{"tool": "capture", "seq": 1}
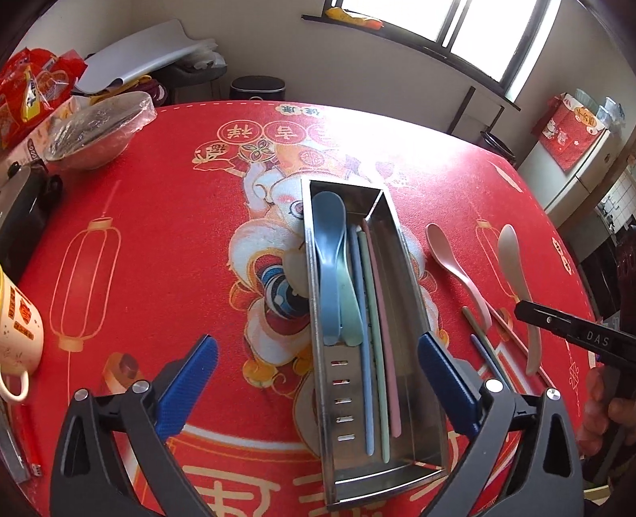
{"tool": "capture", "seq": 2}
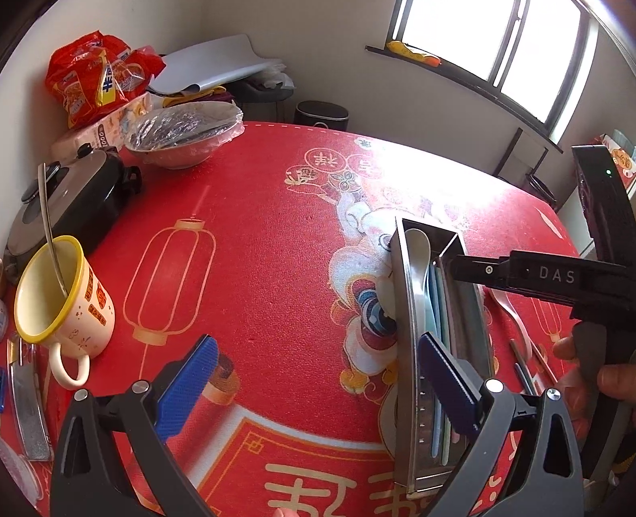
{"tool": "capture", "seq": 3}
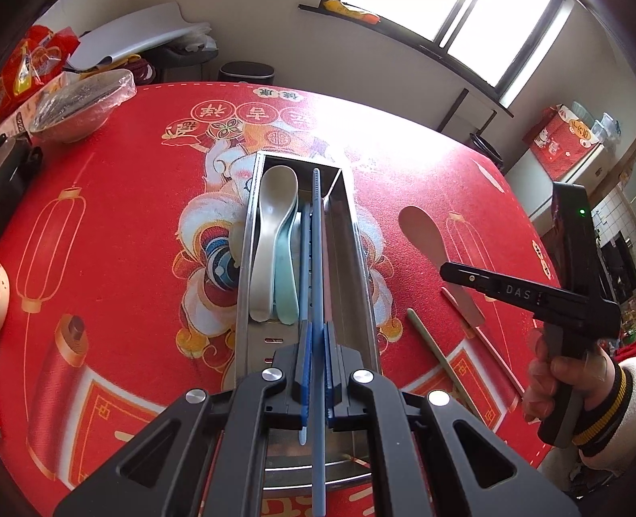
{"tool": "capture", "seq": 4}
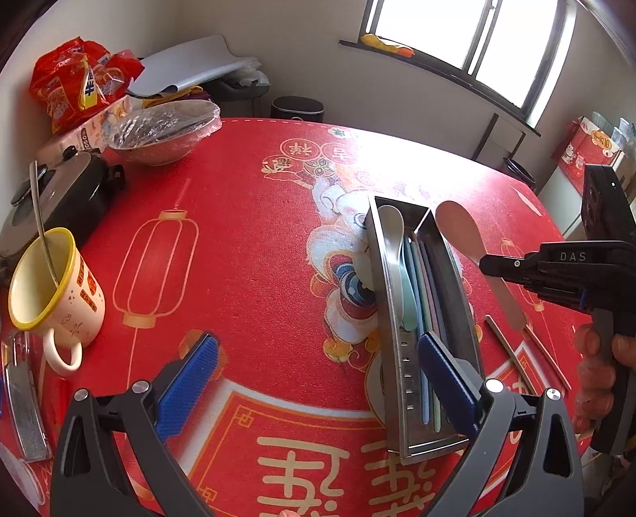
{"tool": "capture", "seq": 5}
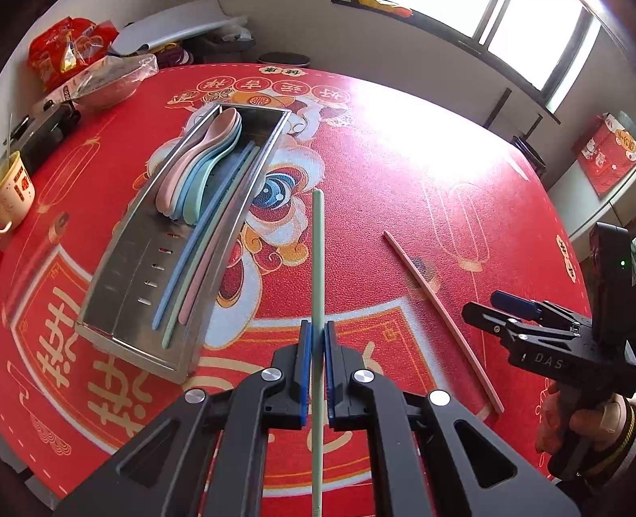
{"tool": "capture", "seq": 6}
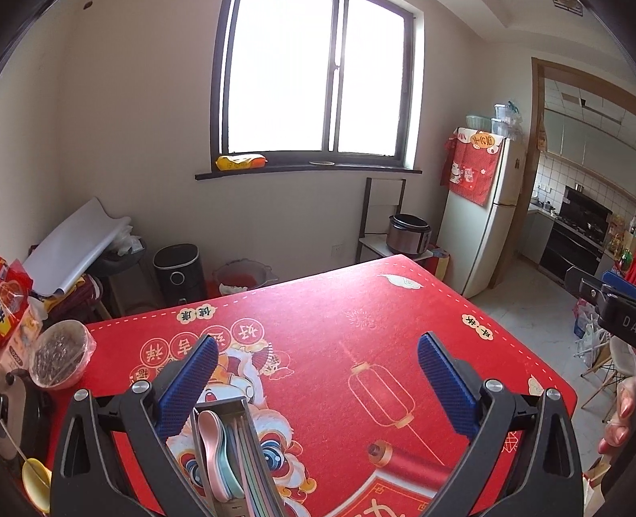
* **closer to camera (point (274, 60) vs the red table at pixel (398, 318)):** The red table at pixel (398, 318).
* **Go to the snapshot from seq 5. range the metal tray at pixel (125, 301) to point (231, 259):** 4.0 inches.
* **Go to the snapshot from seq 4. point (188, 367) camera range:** 3.3 inches.
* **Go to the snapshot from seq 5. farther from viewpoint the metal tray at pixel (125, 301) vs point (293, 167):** Point (293, 167).
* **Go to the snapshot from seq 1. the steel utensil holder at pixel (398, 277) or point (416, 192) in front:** The steel utensil holder at pixel (398, 277).
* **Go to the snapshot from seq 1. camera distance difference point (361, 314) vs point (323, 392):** 2.9 inches.
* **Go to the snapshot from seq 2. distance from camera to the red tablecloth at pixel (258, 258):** 10.1 inches.
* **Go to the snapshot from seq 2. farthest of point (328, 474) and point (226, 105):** Point (226, 105).
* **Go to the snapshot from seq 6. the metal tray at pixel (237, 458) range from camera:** 10.3 inches.
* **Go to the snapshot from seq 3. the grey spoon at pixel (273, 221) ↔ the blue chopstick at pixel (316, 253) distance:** 2.8 inches.
